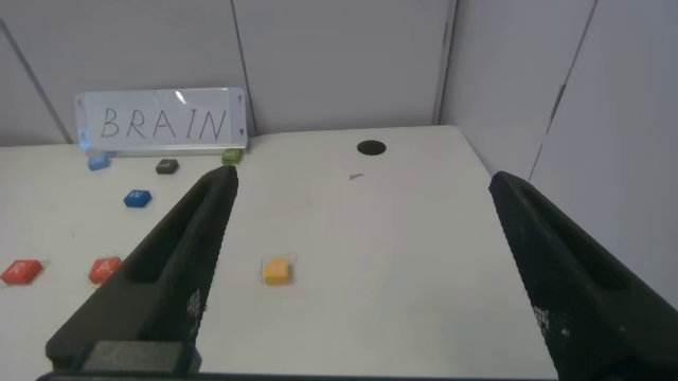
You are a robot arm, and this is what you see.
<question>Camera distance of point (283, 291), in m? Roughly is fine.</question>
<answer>0.43 m</answer>
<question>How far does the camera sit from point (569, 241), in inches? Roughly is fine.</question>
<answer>4 in</answer>
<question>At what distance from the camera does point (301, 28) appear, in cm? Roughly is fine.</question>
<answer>65 cm</answer>
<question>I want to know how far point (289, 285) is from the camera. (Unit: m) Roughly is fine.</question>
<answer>0.44 m</answer>
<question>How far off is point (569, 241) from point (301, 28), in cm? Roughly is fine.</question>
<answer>66 cm</answer>
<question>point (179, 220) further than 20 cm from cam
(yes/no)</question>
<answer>no</answer>
